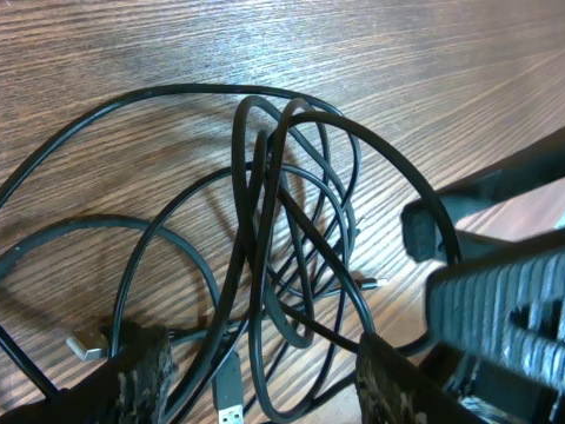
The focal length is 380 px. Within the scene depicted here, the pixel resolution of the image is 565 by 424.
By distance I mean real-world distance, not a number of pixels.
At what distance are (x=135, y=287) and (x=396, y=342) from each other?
24.3 centimetres

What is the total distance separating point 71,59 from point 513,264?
0.447ft

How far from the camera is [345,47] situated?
0.684 ft

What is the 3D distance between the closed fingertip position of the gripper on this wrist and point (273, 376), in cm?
14.3

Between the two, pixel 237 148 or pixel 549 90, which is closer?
pixel 237 148

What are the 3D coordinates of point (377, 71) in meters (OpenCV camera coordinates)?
(0.057, -0.084, 0.231)

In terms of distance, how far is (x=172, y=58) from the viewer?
0.144 meters

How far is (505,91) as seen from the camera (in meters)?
0.369

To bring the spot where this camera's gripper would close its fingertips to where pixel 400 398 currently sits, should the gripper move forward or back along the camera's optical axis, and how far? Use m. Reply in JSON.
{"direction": "back", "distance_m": 0.029}

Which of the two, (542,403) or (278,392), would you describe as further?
(542,403)

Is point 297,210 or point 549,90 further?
point 549,90

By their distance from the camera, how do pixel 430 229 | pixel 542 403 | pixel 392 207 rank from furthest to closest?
pixel 542 403 > pixel 392 207 > pixel 430 229

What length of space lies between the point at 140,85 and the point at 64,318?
0.295 feet

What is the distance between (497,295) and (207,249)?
0.124m

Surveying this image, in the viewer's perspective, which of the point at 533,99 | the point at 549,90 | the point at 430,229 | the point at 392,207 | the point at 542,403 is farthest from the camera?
the point at 549,90

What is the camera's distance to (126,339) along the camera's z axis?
15.4 centimetres

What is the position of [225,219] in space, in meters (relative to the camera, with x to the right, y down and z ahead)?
(-0.027, 0.004, 0.177)

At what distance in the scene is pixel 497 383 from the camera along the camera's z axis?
360 mm

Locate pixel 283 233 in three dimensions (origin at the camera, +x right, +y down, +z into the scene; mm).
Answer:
(0, 12, 202)

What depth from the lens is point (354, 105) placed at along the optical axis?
223mm

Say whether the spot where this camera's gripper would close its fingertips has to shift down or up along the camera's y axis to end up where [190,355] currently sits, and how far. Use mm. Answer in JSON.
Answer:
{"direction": "down", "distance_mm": 34}

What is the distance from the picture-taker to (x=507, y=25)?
342 millimetres

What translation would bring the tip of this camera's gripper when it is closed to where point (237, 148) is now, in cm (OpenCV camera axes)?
(-1.1, -5.5, 3.1)

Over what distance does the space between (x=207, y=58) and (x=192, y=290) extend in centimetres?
10.0

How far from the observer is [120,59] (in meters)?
0.132

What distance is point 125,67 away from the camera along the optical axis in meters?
0.133

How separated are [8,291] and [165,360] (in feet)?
0.235
